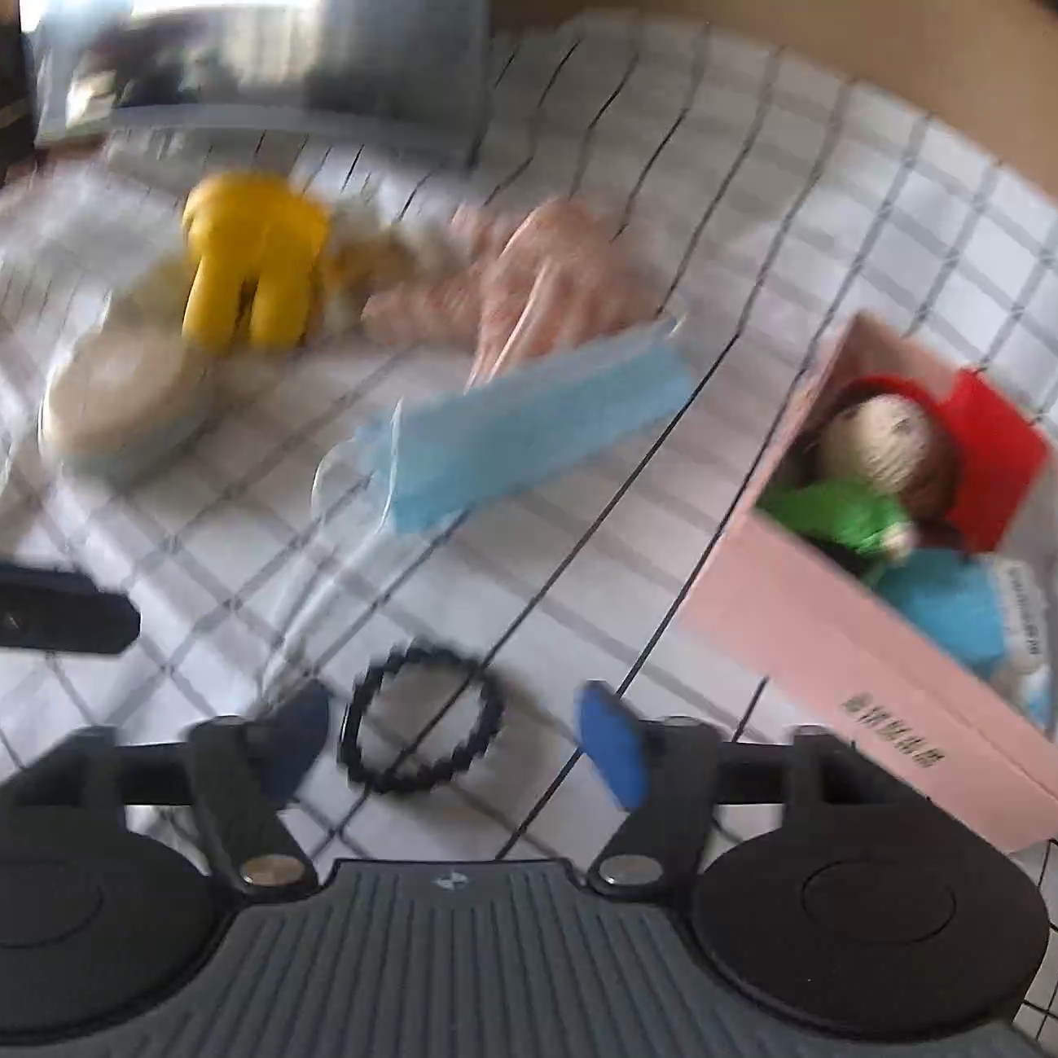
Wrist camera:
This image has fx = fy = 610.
[request] Which horizontal direction in the camera image points from the blue face mask at pixel [436, 460] toward the yellow plush toy at pixel [255, 236]: left or right?
A: right
B: left
[reply] B
[request] If an object at the centre and the yellow plush toy at pixel [255, 236] were listed from right to left, would the yellow plush toy at pixel [255, 236] be listed after or before the centre object?
A: before
B: after
[reply] B
